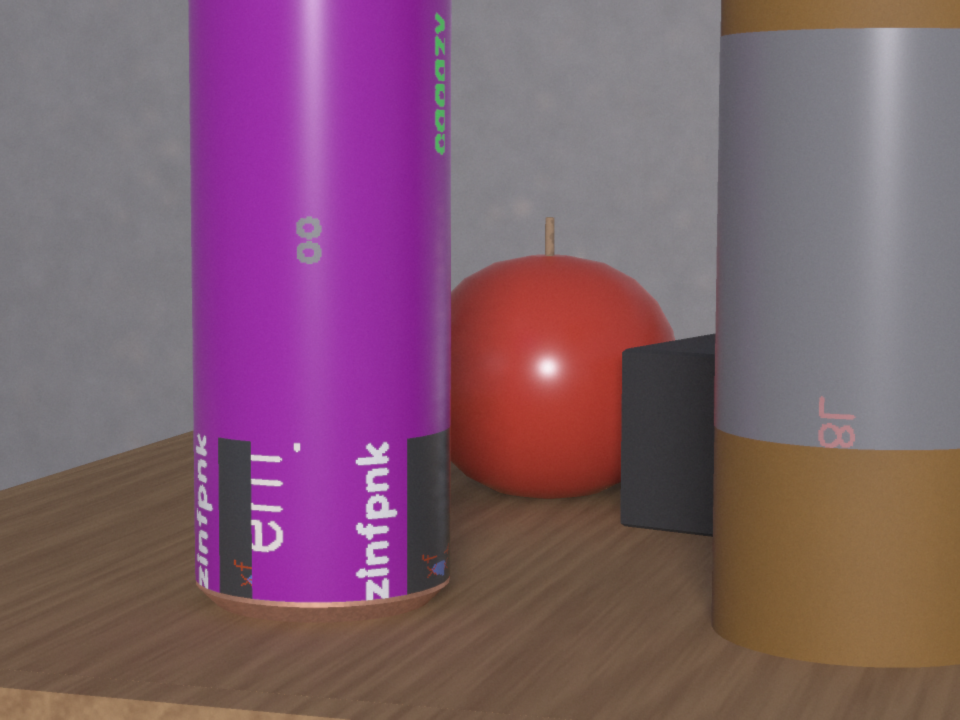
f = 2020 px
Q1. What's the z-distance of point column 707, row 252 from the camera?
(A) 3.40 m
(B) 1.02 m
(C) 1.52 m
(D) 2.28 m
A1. A

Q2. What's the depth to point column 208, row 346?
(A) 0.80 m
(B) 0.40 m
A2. B

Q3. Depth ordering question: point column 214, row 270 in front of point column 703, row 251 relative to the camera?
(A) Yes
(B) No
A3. A

